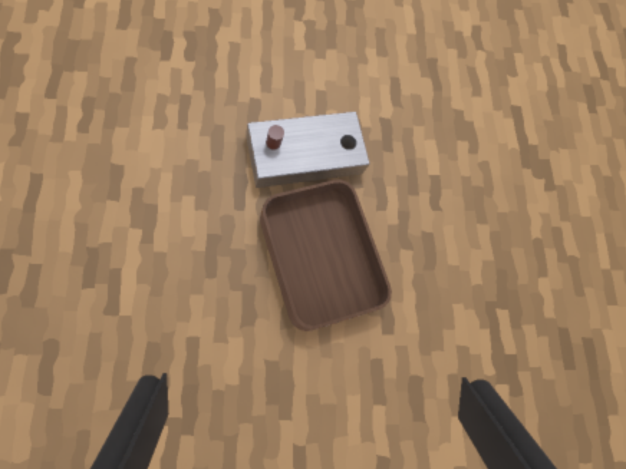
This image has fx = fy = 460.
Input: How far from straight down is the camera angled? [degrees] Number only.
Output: 20
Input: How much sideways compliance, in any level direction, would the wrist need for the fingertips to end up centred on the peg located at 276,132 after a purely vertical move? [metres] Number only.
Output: 0.15
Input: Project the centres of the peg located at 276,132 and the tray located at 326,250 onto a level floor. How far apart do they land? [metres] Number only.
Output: 0.08
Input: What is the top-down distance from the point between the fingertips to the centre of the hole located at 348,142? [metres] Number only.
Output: 0.16
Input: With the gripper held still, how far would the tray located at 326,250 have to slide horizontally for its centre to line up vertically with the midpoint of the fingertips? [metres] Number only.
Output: 0.08
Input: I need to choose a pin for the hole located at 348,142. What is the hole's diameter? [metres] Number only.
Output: 0.01
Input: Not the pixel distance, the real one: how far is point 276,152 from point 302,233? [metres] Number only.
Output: 0.05
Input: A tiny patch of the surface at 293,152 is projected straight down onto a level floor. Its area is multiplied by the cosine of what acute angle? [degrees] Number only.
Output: 0
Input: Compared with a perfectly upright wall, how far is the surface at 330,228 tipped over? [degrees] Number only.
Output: 90
